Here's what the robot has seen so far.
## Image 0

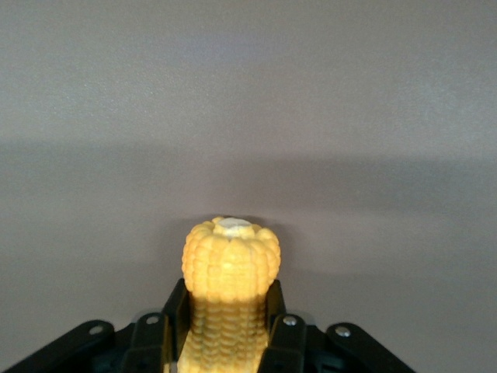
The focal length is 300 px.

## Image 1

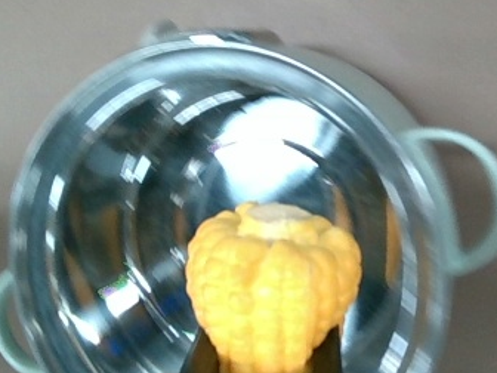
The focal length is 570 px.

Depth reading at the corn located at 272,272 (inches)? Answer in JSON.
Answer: {"value_in": 5.5}
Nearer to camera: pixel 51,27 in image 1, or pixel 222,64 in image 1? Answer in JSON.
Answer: {"value": "pixel 222,64 in image 1"}
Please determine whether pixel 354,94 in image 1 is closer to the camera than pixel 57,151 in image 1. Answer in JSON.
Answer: {"value": true}
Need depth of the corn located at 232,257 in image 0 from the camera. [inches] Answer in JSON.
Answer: {"value_in": 5.4}
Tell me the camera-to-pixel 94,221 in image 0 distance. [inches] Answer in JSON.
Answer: {"value_in": 6.9}
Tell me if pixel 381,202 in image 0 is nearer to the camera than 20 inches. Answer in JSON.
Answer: {"value": true}
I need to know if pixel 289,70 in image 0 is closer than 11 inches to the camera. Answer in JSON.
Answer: {"value": true}
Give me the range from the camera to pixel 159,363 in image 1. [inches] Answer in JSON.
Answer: {"value_in": 14.2}
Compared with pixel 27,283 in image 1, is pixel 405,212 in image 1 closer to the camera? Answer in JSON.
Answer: {"value": true}
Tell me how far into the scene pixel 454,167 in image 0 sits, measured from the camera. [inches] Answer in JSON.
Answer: {"value_in": 6.4}
